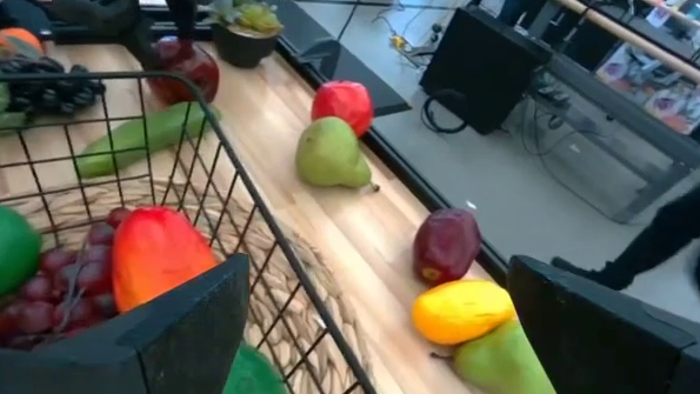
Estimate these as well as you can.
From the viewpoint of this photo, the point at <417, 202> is 49.4 centimetres away.
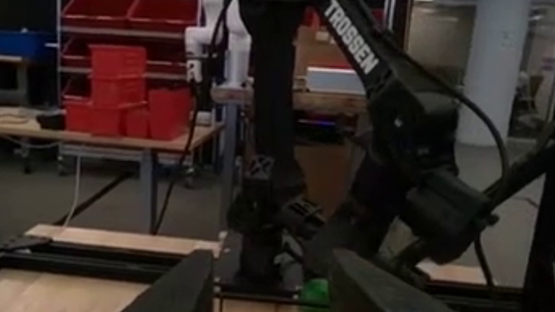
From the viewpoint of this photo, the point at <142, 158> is 244.8 centimetres away.
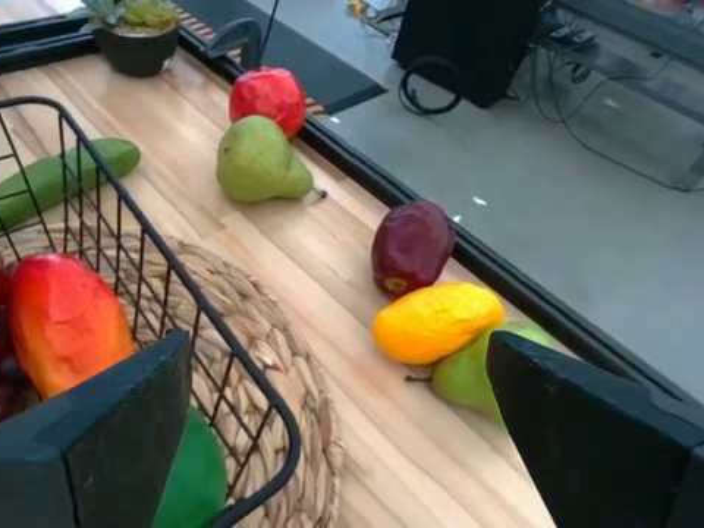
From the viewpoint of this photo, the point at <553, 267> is 178.6 centimetres away.
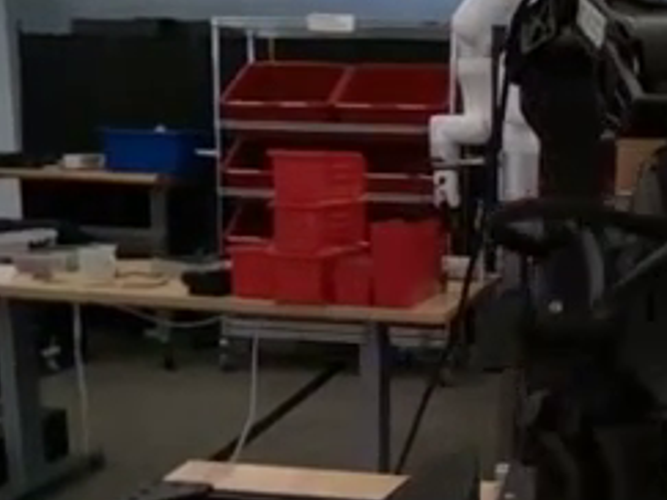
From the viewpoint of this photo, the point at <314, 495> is 80.9 centimetres away.
